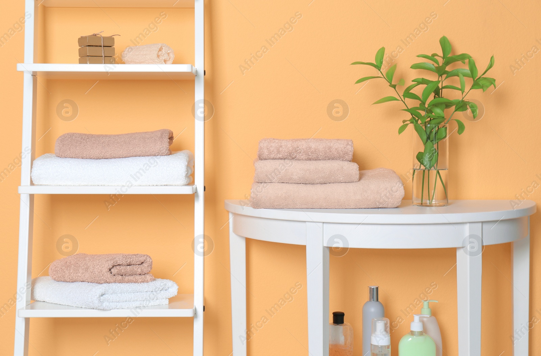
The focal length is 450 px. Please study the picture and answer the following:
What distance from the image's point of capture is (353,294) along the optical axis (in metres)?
1.34

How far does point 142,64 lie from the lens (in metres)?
1.08

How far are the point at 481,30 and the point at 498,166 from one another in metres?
0.39

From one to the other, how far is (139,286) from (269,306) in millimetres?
403

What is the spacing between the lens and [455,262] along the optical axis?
134 cm

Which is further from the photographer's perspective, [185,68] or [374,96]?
[374,96]

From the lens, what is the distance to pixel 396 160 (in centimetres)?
133

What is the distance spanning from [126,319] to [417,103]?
3.43 feet

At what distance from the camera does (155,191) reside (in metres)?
1.07

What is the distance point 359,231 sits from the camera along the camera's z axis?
91 cm

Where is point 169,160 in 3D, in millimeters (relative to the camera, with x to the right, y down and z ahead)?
(-242, -43, 1092)

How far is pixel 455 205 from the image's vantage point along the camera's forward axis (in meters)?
1.12

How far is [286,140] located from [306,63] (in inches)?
12.6

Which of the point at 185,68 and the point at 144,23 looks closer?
the point at 185,68

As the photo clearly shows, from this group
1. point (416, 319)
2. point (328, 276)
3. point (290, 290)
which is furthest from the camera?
point (290, 290)

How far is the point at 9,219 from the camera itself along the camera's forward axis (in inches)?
51.3

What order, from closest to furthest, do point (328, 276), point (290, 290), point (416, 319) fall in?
point (328, 276), point (416, 319), point (290, 290)

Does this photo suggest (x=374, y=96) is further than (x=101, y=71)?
Yes

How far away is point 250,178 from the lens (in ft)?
4.33

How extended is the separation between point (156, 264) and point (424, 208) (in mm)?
753

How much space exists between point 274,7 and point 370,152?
0.50 meters

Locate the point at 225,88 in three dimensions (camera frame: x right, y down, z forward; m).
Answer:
(-0.13, -0.26, 1.31)

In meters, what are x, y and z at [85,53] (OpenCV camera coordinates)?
(-0.46, -0.31, 1.12)
